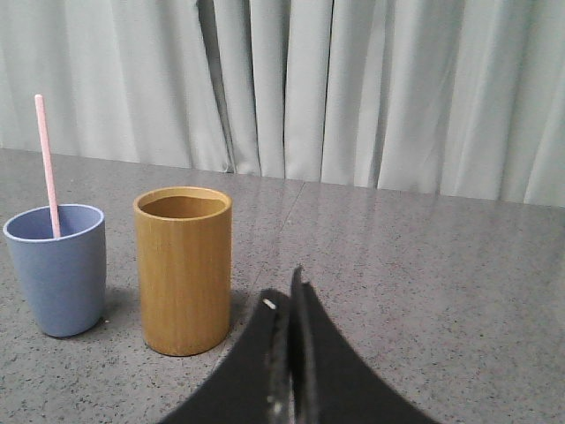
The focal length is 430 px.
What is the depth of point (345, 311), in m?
0.453
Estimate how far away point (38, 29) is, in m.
0.846
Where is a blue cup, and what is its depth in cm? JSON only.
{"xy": [62, 271], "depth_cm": 36.6}
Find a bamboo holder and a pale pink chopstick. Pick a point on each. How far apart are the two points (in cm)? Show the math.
Bamboo holder: at (183, 223), depth: about 33.8 cm
Pale pink chopstick: at (40, 108), depth: about 35.8 cm
Offset across the image: about 15.2 cm
Depth offset = 35.8 - 33.8 = 2.0 cm
Total distance = sqrt(offset across the image^2 + depth offset^2) = sqrt(15.2^2 + 2.0^2) = 15.3 cm
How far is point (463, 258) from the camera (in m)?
0.576
